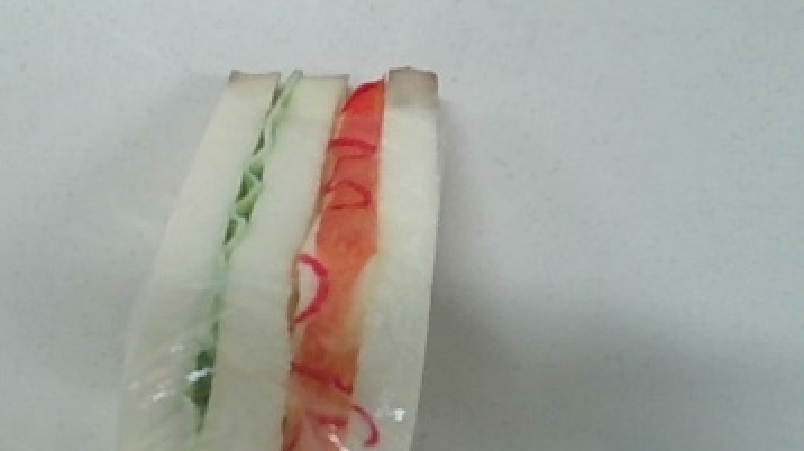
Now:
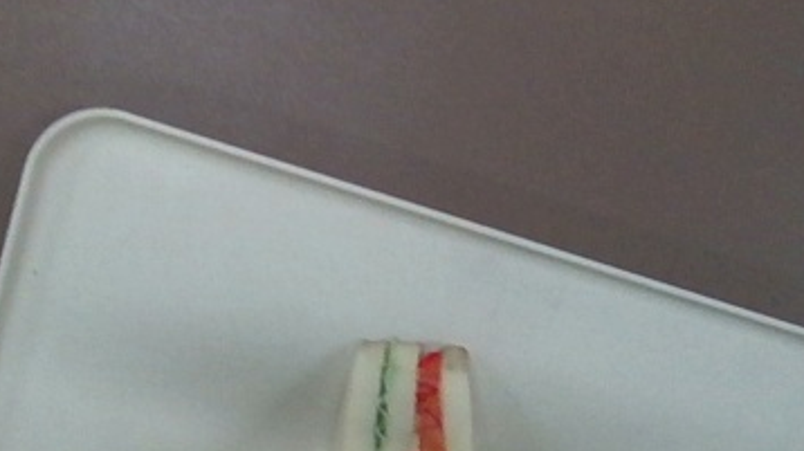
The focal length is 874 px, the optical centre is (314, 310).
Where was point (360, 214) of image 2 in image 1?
out of view
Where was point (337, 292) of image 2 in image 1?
out of view
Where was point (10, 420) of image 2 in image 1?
out of view
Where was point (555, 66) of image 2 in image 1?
out of view
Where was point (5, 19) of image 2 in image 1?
out of view
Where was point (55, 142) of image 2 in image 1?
out of view
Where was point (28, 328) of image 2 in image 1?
out of view
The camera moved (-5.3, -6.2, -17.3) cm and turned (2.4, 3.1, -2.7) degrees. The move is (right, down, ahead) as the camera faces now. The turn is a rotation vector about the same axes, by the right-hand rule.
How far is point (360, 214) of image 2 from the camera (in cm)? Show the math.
Same point in image 1: out of view, so can't triangulate
Estimated depth ≈ 37.2 cm
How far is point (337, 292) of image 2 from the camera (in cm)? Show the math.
Same point in image 1: out of view, so can't triangulate
Estimated depth ≈ 37.6 cm
